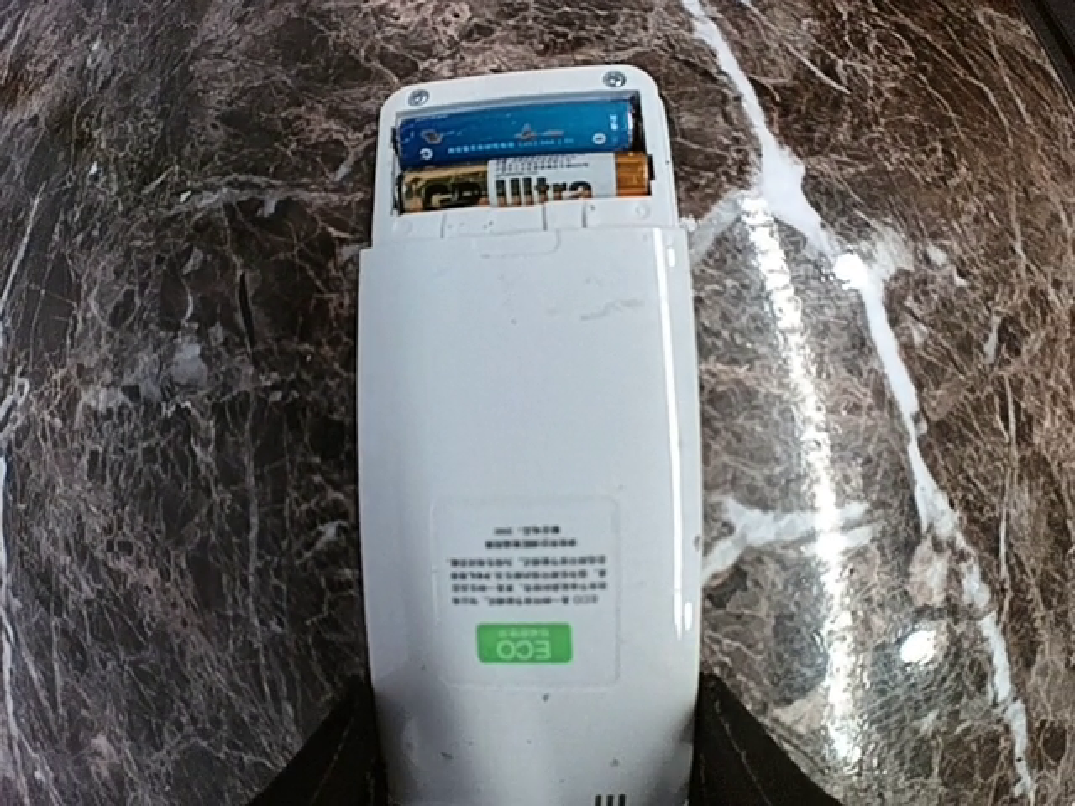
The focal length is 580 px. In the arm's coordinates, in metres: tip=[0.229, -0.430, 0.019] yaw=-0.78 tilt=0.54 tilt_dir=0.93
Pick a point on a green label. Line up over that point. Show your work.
Green label: at (501, 642)
Going straight down, the gripper lands at: (537, 710)
Gap right in the image ~ -0.005 m
Gap up in the image ~ 0.016 m
Image right, in the arm's axes = (cos(yaw), sin(yaw)) = (cos(-0.78), sin(-0.78)) = (0.711, -0.703)
Image up, in the arm's axes = (-sin(yaw), cos(yaw)) = (0.703, 0.711)
Move = gap right * image right + gap up * image up = -0.005 * (0.711, -0.703) + 0.016 * (0.703, 0.711) = (0.008, 0.015) m
Goal = tip + move = (0.229, -0.430) + (0.008, 0.015) = (0.237, -0.415) m
Distance to move = sqrt(0.008**2 + 0.015**2) = 0.017 m
Lined up before the move (within 0.02 m)? 0.017 < 0.02, so yes
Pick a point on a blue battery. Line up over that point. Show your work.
Blue battery: at (568, 126)
Going straight down, the gripper lands at: (537, 710)
Gap right in the image ~ 0.008 m
Gap up in the image ~ 0.102 m
Image right, in the arm's axes = (cos(yaw), sin(yaw)) = (cos(-0.78), sin(-0.78)) = (0.711, -0.703)
Image up, in the arm's axes = (-sin(yaw), cos(yaw)) = (0.703, 0.711)
Move = gap right * image right + gap up * image up = 0.008 * (0.711, -0.703) + 0.102 * (0.703, 0.711) = (0.077, 0.067) m
Goal = tip + move = (0.229, -0.430) + (0.077, 0.067) = (0.306, -0.363) m
Distance to move = sqrt(0.077**2 + 0.067**2) = 0.102 m
Lined up before the move (within 0.02 m)? 0.102 >= 0.02, so no
